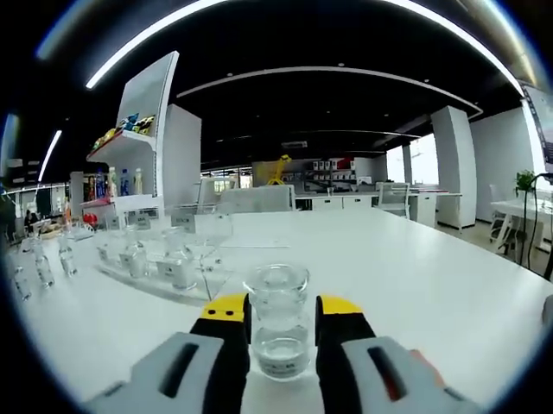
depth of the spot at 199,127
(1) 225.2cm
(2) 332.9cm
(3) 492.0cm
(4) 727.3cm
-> (2) 332.9cm
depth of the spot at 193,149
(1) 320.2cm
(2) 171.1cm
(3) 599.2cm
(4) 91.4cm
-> (1) 320.2cm
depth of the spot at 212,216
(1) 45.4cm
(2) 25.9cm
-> (2) 25.9cm
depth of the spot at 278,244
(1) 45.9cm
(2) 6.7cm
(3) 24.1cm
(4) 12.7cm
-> (1) 45.9cm
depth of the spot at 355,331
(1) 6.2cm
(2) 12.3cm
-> (1) 6.2cm
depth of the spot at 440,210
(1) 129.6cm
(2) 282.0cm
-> (2) 282.0cm
